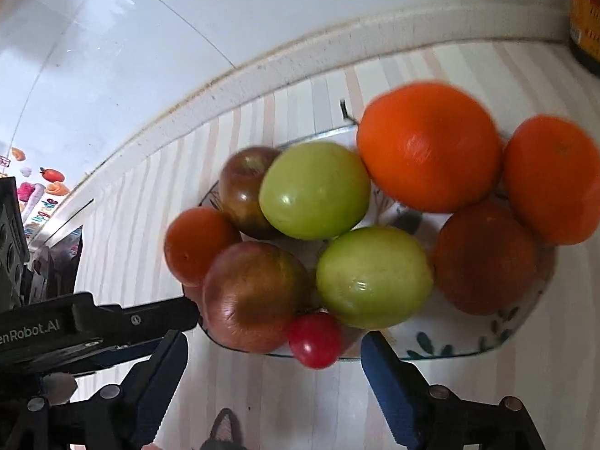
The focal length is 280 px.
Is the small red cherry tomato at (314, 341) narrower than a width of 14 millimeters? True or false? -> False
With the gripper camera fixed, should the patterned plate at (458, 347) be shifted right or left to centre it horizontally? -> Left
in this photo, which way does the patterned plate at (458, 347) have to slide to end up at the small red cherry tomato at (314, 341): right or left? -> Left
